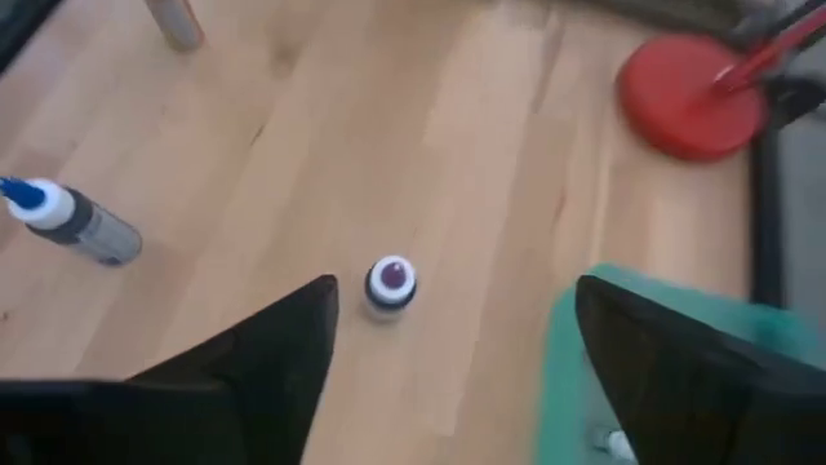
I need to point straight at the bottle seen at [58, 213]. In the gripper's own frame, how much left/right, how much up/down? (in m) 0.224 metres to the left and 0.022 metres down
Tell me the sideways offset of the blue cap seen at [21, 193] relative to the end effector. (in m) 0.230 metres to the left
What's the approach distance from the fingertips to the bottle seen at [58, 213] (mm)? 142 millimetres
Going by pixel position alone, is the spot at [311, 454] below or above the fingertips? below
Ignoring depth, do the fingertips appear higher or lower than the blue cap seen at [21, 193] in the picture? lower
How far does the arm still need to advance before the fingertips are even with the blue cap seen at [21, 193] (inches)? 5.1 inches
